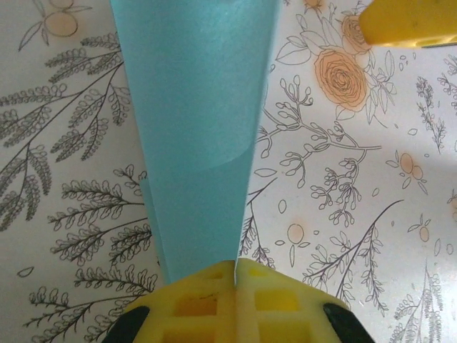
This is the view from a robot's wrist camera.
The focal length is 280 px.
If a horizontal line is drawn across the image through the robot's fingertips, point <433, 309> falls below it.
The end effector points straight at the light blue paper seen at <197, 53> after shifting 0.017 m left and 0.065 m up.
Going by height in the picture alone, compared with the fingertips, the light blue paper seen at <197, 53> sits higher.
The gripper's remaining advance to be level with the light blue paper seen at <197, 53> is 0.061 m.
